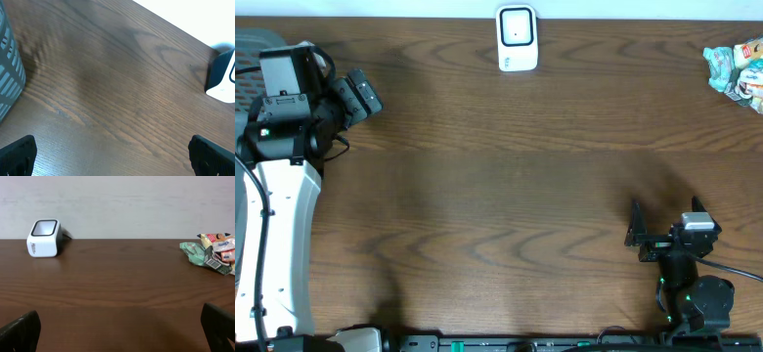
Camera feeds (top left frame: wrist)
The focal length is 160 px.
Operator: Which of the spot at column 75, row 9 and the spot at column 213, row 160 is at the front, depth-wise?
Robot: The spot at column 213, row 160 is closer.
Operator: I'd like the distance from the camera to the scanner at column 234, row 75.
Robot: It's roughly 38.4 centimeters from the lens.
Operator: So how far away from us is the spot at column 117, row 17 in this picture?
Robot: The depth is 40.9 centimeters.
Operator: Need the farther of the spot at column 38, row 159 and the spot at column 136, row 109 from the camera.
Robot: My answer is the spot at column 136, row 109.
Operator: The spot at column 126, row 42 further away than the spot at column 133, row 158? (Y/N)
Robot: Y
